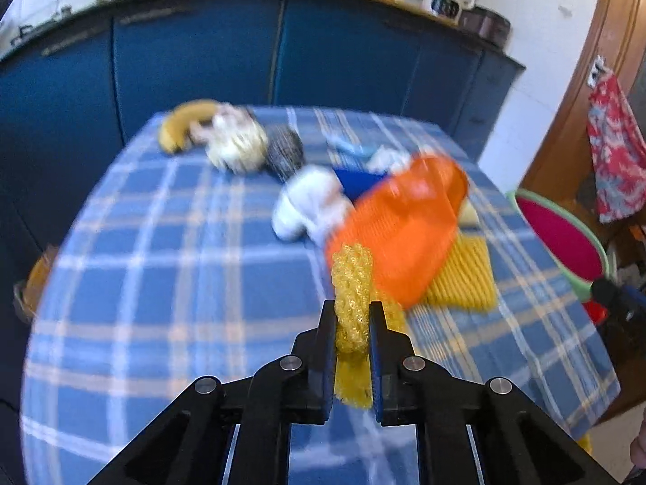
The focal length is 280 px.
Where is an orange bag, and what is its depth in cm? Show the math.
Location: (405, 220)
Edge pixels: (363, 195), (449, 251)
Span in the image = √((449 - 363)² + (251 - 195)²) = 103 px
True span ≈ 7.8 cm
Depth = focal length × true span / span in the image = 280 × 7.8 / 103 = 21.2 cm
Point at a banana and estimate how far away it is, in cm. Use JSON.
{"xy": [174, 128], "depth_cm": 28.6}
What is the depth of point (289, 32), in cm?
50.8
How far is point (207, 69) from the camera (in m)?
0.47
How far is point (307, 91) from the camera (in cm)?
65.8
